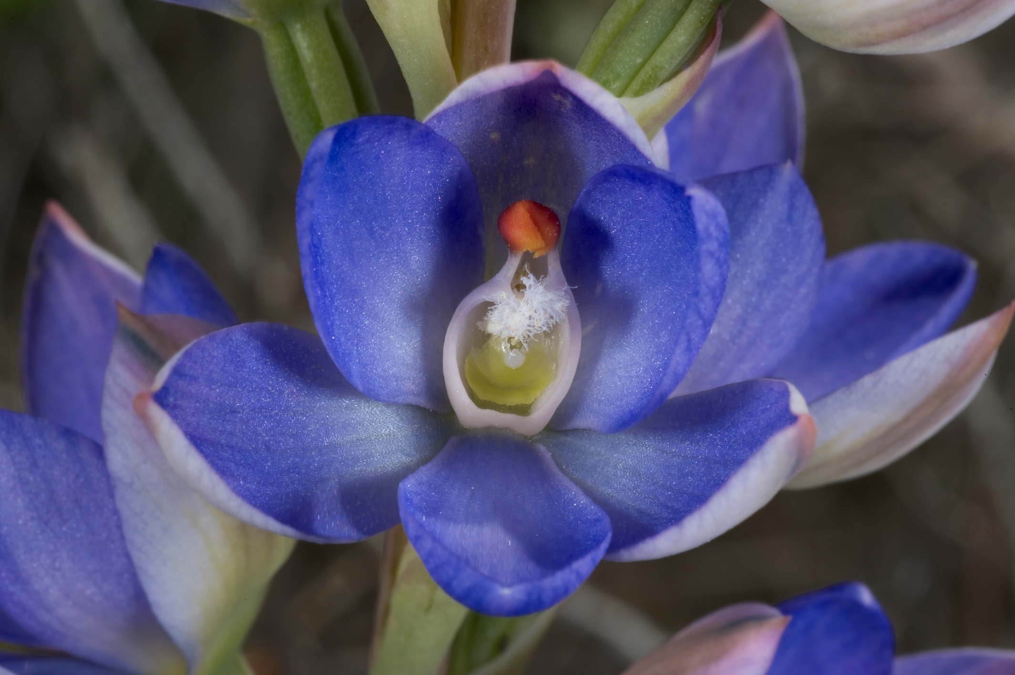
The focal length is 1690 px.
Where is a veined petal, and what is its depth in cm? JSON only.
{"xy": [287, 434], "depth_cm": 6.8}
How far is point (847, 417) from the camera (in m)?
0.07
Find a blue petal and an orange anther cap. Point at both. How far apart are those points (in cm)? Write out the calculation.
Blue petal: at (176, 516), depth ~ 7.2 cm
Orange anther cap: at (529, 228), depth ~ 6.8 cm
Offset in the image plane ~ 1.9 cm
Depth offset = 7.2 - 6.8 = 0.4 cm
Straight-line distance = sqrt(offset in the image plane**2 + depth offset**2) = sqrt(1.9**2 + 0.4**2) = 1.9 cm
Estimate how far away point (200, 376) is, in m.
0.07
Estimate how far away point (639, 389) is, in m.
0.07
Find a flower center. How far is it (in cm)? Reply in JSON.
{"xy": [514, 333], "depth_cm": 7.1}
